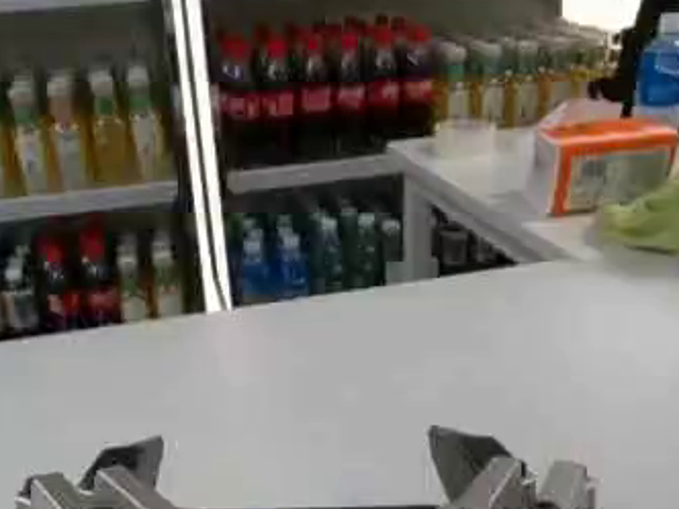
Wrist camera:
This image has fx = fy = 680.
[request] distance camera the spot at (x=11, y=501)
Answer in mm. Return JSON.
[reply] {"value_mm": 374}
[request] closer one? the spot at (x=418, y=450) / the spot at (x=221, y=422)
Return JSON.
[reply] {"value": "spot at (x=418, y=450)"}
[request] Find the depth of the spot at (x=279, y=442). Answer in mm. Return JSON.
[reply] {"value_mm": 357}
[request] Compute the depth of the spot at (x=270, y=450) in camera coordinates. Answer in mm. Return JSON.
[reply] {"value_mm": 353}
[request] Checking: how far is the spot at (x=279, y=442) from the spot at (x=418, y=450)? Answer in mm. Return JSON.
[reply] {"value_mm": 77}
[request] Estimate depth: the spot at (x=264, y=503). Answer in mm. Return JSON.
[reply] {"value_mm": 324}
